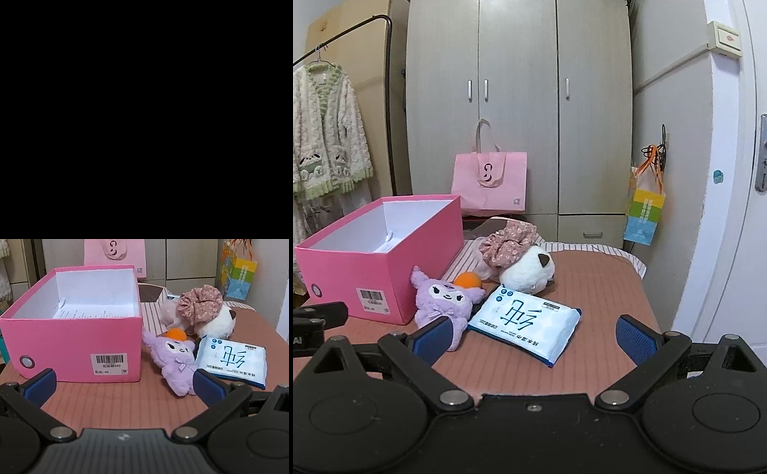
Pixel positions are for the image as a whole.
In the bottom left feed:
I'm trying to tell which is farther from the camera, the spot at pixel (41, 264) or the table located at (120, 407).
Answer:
The spot at pixel (41, 264).
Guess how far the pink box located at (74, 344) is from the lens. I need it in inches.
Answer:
10.8 in.
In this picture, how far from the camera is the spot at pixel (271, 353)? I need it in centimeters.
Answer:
39.1 cm.
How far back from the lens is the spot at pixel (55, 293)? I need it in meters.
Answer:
0.486 m.
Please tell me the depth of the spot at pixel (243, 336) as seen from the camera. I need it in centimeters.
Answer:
44.0 cm.
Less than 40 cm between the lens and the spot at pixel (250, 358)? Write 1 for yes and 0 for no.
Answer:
1
